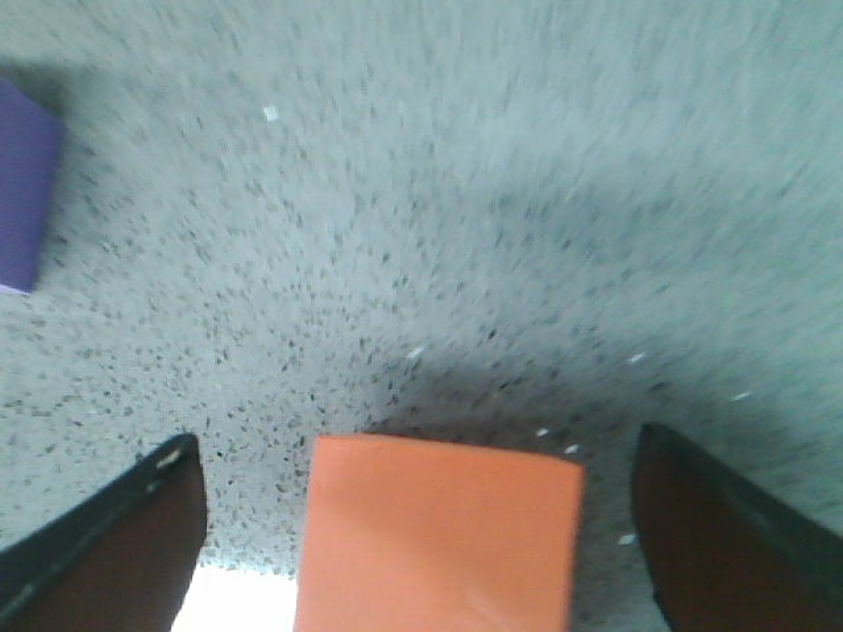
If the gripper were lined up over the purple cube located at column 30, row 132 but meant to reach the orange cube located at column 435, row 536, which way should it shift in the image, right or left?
Right
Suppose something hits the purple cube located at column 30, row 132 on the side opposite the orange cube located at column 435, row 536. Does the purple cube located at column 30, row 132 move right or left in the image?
Right
